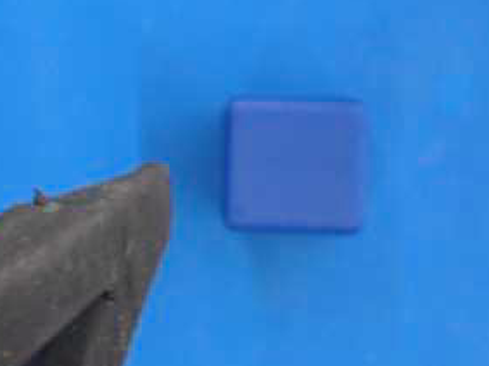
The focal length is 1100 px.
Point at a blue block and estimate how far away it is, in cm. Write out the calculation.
Location: (294, 164)
Edges: (225, 165), (367, 165)
Apparent span = 367 − 225 = 142 px
Real span ≈ 3.8 cm
Depth = focal length × real span ÷ apparent span = 1100 × 3.8 ÷ 142 = 29.4 cm
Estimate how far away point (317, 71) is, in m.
0.342
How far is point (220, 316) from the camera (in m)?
0.341
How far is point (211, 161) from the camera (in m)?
0.341
